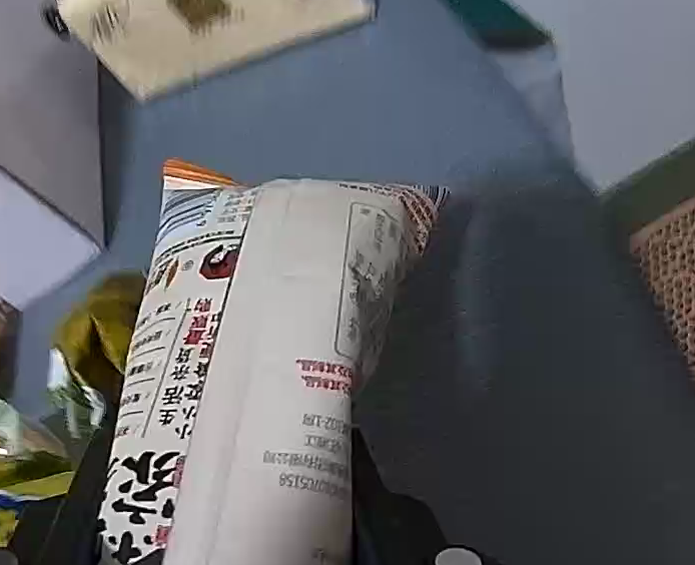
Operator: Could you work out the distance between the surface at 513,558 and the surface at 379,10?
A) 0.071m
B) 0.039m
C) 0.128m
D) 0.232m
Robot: D
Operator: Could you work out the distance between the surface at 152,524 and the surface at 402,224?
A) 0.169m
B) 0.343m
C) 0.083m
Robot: C
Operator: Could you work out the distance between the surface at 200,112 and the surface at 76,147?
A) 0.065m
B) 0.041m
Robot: A
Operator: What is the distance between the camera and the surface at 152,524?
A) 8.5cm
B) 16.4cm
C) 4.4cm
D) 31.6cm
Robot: A
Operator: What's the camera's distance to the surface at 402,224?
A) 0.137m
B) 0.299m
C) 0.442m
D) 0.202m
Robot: A
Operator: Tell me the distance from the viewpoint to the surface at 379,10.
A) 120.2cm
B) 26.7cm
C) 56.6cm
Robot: B
